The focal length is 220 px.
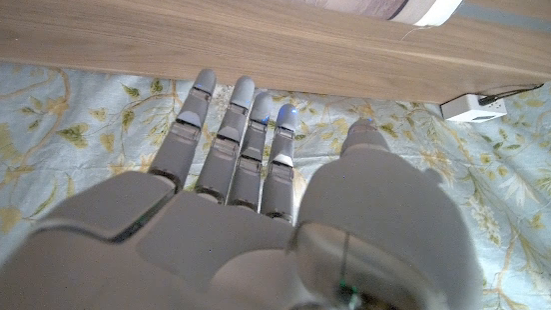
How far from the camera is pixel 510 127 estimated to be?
0.696m

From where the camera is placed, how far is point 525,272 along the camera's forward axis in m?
0.517

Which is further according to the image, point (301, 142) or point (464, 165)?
point (464, 165)

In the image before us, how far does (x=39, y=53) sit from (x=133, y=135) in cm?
19.0

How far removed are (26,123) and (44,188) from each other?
12.1 centimetres

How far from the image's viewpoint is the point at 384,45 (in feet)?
1.365

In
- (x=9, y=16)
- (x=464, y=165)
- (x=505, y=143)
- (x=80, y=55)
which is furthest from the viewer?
(x=505, y=143)

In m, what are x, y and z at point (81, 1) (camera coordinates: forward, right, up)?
(0.284, -0.261, 0.190)

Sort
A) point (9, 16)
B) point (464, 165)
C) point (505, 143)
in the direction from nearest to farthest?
point (9, 16) → point (464, 165) → point (505, 143)

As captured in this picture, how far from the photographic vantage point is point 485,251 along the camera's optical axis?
0.512 metres

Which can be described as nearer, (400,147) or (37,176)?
(37,176)

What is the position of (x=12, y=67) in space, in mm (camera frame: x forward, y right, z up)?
(400, -507, 156)

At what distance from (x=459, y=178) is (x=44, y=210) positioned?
2.943 feet

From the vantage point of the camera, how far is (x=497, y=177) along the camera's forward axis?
63.9cm

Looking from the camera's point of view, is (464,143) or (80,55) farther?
(464,143)

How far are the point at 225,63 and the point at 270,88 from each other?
0.131m

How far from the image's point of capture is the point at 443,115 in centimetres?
67.2

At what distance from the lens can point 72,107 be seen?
41.4 cm

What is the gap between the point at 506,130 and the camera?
69.6 centimetres

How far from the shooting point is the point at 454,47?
1.435ft

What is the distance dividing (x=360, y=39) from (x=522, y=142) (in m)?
0.658

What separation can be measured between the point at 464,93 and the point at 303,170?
503 millimetres

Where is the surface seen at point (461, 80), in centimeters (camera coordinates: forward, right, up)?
(55.6, 44.4, 16.5)
